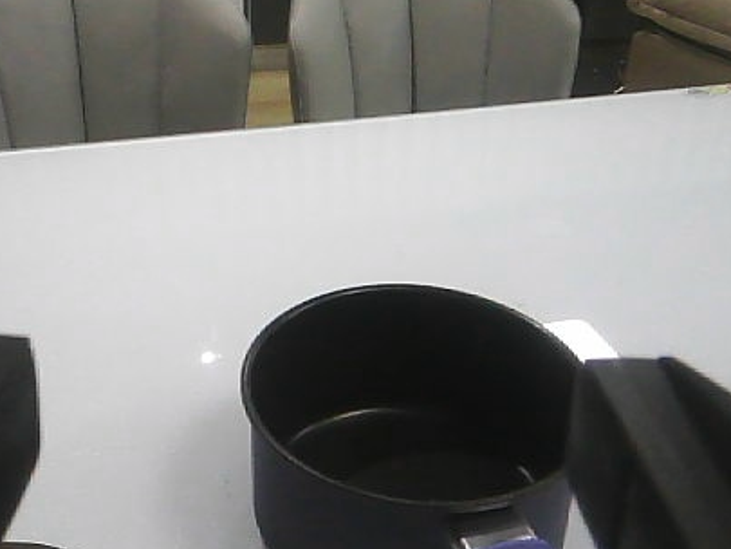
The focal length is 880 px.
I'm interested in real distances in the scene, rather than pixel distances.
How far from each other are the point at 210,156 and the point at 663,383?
801 millimetres

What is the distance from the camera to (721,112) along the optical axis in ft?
3.388

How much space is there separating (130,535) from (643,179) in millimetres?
601

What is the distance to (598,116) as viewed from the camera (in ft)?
3.302

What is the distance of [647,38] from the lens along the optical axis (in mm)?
1906

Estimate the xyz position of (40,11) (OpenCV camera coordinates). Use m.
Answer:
(-0.479, -0.387, 1.257)

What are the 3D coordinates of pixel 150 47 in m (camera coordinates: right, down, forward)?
(-0.325, -0.343, 1.303)

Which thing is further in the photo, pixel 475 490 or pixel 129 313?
pixel 129 313

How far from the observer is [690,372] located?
0.102 m

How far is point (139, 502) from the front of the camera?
1.557 ft

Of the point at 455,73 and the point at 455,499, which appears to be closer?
the point at 455,499

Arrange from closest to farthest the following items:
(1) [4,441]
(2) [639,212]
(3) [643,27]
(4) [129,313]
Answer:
(1) [4,441], (4) [129,313], (2) [639,212], (3) [643,27]

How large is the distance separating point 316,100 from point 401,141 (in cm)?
41.8

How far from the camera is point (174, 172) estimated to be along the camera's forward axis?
83.3 cm

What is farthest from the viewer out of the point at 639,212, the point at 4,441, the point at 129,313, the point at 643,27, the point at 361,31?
the point at 643,27

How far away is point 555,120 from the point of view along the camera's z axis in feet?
3.265

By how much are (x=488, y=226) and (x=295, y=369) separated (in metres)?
0.324

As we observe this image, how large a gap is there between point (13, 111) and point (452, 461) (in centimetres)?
100.8

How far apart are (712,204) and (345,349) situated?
0.460 meters

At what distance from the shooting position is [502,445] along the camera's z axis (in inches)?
20.11

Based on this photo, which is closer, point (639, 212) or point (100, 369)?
point (100, 369)

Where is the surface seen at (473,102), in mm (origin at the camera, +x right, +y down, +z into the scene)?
(180, -287, 1468)

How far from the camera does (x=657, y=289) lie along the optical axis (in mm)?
691
